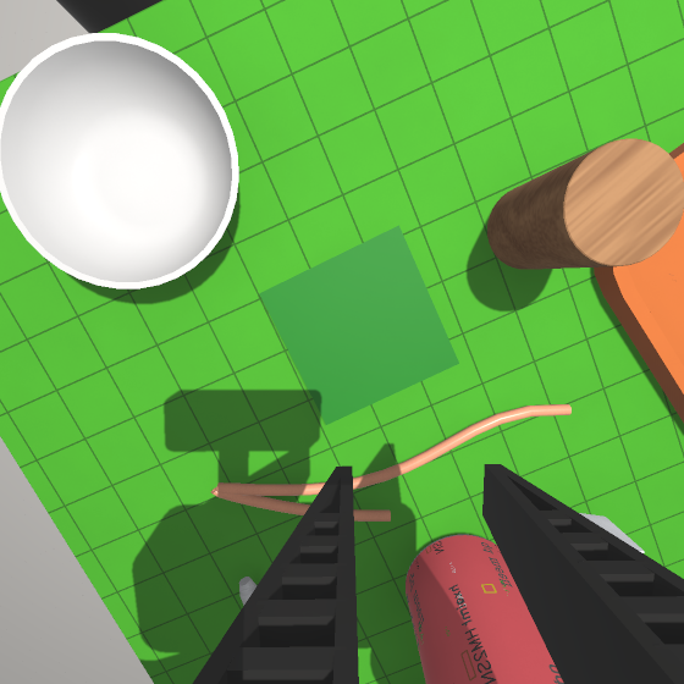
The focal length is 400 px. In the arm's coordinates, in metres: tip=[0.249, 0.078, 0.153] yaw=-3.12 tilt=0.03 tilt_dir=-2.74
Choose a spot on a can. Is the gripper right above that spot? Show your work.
Can: pixel (473, 617)
Where the gripper would land: (380, 395)
Gap right in the image: about 0.035 m
Gap up in the image: about -0.088 m
Image right, in the arm's axes = (cos(yaw), sin(yaw)) = (cos(-3.12), sin(-3.12)) = (-1.000, -0.022)
Image up, in the arm's axes = (-sin(yaw), cos(yaw)) = (0.022, -1.000)
Move = gap right * image right + gap up * image up = 0.035 * (-1.000, -0.022) + (-0.088) * (0.022, -1.000) = (-0.037, 0.087) m
New position = tip + move = (0.249, 0.078) + (-0.037, 0.087) = (0.212, 0.165) m
Distance to move = sqrt((-0.037)^2 + 0.087^2) = 0.095 m
Lined up (within 0.02 m)? 0.095 >= 0.02, so no
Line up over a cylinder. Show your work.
Cylinder: pixel (591, 210)
Where the gripper would land: (380, 395)
Gap right in the image: about 0.067 m
Gap up in the image: about 0.087 m
Image right, in the arm's axes = (cos(yaw), sin(yaw)) = (cos(-3.12), sin(-3.12)) = (-1.000, -0.022)
Image up, in the arm's axes = (-sin(yaw), cos(yaw)) = (0.022, -1.000)
Move = gap right * image right + gap up * image up = 0.067 * (-1.000, -0.022) + 0.087 * (0.022, -1.000) = (-0.065, -0.088) m
New position = tip + move = (0.249, 0.078) + (-0.065, -0.088) = (0.184, -0.010) m
Distance to move = sqrt((-0.065)^2 + (-0.088)^2) = 0.109 m
Already lined up (within 0.02 m)? 0.109 >= 0.02, so no
